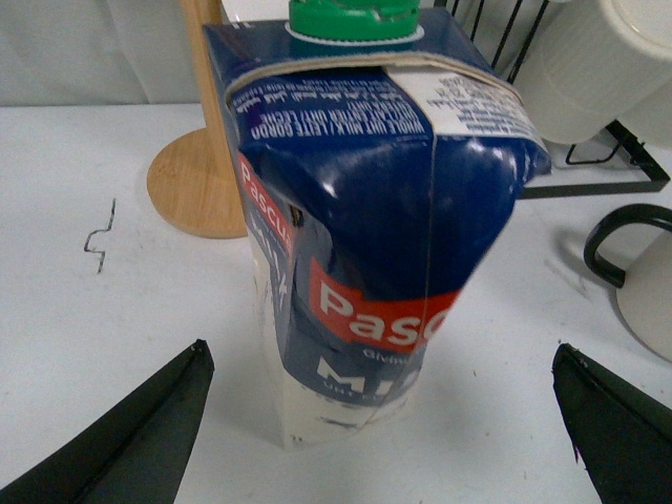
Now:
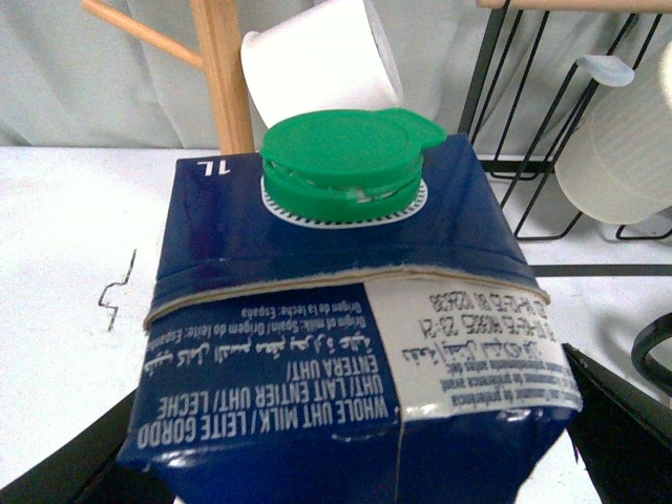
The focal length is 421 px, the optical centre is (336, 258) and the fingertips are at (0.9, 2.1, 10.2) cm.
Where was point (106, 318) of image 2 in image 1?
[94, 262]
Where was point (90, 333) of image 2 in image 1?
[81, 277]
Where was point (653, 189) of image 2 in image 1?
[595, 103]
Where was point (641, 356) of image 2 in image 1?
[591, 252]
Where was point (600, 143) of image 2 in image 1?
[549, 62]
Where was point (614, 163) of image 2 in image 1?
[563, 80]
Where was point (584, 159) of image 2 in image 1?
[535, 81]
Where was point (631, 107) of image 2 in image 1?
[577, 22]
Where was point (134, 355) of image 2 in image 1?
[128, 292]
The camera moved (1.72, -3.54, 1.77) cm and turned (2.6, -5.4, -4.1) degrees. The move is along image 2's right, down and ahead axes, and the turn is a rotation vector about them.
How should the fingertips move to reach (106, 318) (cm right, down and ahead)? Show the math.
Match in image 1: (94, 262)
Lens distortion: small
Without the rotation = (94, 262) rotated by (-2.6, 5.4, 4.1) degrees = (144, 265)
Parallax in y = 265 - 318 = -53 px
Pixels from centre = 265 - 258 = 7 px
Depth = (focal length * move down - pixels from centre * move ahead) / parallax = (421 * (-3.54) - 7 * 1.77) / (-53) = (-1490.34 - 12.39) / (-53) = -1502.73 / (-53) = 28.4 cm
Right of the camera ~ -15.7 cm
Down from the camera ~ 4.1 cm
Offset = (right, down, depth) - fingertips = (-15.7, 4.1, 28.4) - (0.9, 2.1, 10.2) = (-16.6, 2.0, 18.2) cm
Between the fingers? no
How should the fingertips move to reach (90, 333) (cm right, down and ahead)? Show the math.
Match in image 1: (81, 277)
Lens distortion: small
Without the rotation = (81, 277) rotated by (-2.6, 5.4, 4.1) degrees = (131, 279)
Parallax in y = 279 - 333 = -54 px
Pixels from centre = 279 - 258 = 21 px
Depth = (focal length * move down - pixels from centre * move ahead) / parallax = (421 * (-3.54) - 21 * 1.77) / (-54) = (-1490.34 - 37.17) / (-54) = -1527.51 / (-54) = 28.3 cm
Right of the camera ~ -16.7 cm
Down from the camera ~ 5.1 cm
Offset = (right, down, depth) - fingertips = (-16.7, 5.1, 28.3) - (0.9, 2.1, 10.2) = (-17.6, 3.0, 18.1) cm
Between the fingers? no
